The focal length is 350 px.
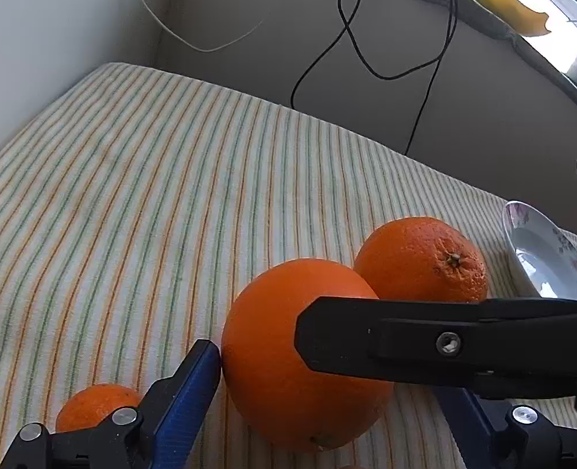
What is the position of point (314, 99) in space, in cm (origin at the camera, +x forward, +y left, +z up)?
(50.8, -3.6, 20.6)

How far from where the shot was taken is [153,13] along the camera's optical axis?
360 mm

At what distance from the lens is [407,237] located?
169mm

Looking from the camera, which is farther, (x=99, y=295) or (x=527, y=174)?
(x=527, y=174)

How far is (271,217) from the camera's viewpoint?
8.37 inches

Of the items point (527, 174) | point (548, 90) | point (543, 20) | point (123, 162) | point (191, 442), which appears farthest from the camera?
point (527, 174)

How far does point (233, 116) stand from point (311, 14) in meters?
0.26

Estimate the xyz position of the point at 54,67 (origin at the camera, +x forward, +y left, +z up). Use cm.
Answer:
(20.5, 18.4, 12.9)

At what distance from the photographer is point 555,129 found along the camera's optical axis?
0.50 meters

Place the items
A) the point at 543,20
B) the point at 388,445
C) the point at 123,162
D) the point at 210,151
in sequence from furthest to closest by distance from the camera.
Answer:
the point at 543,20 → the point at 210,151 → the point at 123,162 → the point at 388,445

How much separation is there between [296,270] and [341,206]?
5.16 inches

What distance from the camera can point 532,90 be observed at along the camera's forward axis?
45.8cm

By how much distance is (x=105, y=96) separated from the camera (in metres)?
0.24

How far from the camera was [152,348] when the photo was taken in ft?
0.44

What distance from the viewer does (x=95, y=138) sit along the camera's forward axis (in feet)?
0.67

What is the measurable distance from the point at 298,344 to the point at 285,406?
2.4cm

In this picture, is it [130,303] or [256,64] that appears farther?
[256,64]

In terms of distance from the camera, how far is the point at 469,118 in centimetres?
51.4

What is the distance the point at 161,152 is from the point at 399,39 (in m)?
0.39

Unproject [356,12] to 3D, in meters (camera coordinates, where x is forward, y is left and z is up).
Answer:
(0.407, -0.084, 0.305)

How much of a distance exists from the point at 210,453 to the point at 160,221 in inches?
4.63

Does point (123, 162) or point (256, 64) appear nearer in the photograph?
point (123, 162)

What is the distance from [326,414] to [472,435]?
0.143ft
